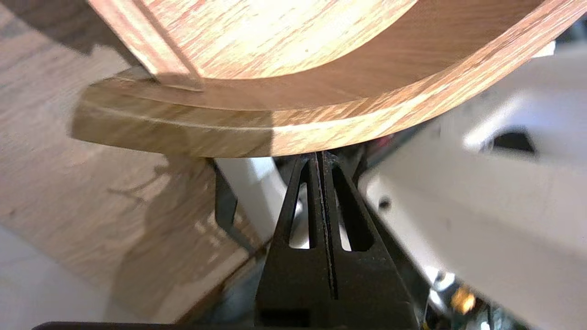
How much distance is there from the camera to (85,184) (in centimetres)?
69.4

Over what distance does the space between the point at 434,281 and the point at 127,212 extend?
71.7 centimetres

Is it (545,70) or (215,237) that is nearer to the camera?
(545,70)

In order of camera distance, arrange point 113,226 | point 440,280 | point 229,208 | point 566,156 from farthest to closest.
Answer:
point 113,226
point 229,208
point 440,280
point 566,156

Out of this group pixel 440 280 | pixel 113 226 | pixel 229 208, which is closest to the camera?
pixel 440 280

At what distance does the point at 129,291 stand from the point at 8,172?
411 millimetres

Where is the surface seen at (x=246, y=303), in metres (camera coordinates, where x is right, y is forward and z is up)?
(-0.040, 0.249, -0.115)

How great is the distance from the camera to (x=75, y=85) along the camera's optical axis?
0.625 metres

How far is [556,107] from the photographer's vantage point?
0.635 feet

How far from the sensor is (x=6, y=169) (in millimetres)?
646

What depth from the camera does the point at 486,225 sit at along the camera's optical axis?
164mm

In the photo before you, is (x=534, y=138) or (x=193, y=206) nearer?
(x=534, y=138)

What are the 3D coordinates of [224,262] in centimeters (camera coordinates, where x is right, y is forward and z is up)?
(-20.1, 86.8, -28.2)

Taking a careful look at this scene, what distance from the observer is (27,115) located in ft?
2.042

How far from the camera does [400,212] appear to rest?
257 millimetres

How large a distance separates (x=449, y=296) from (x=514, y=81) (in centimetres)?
20.9

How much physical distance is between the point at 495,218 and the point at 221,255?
31.72 inches

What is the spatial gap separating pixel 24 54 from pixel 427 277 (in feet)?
2.639

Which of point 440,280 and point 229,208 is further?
point 229,208

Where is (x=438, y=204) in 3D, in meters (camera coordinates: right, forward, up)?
(0.096, 0.196, -0.025)

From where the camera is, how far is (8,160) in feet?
2.104

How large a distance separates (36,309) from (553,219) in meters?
0.898

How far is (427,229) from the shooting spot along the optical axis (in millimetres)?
237
